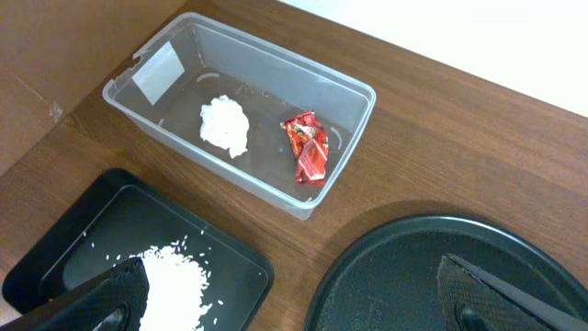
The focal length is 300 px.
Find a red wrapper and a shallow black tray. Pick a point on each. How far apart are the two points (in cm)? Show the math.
Red wrapper: at (307, 133), depth: about 42.7 cm
Shallow black tray: at (123, 217), depth: about 40.2 cm
Gap in the image plane: about 27.6 cm
Depth gap = 42.7 - 40.2 = 2.5 cm
Distance = sqrt(gap in the image plane^2 + depth gap^2) = sqrt(27.6^2 + 2.5^2) = 27.7 cm
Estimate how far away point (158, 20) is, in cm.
56.5
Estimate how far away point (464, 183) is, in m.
0.431
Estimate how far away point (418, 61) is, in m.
0.534
